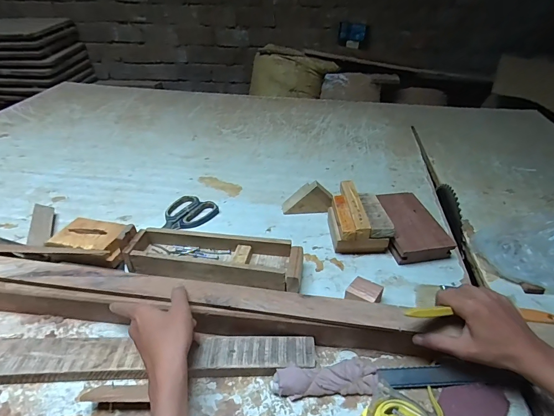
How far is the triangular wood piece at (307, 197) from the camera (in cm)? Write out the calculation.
Endpoints: (282, 204), (332, 201)
Physical size ≈ 9.8 cm
Apparent size = √((332 − 282)² + (204 − 201)²) = 50 px
Focal length ≈ 340 px
Depth = focal length × physical size ÷ apparent size = 340 × 9.8 ÷ 50 = 66.6 cm
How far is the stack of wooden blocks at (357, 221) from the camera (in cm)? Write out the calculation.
Endpoints: (351, 180), (351, 253)
Physical size ≈ 13.1 cm
Apparent size = 253 − 180 = 73 px
Depth = focal length × physical size ÷ apparent size = 340 × 13.1 ÷ 73 = 61.0 cm
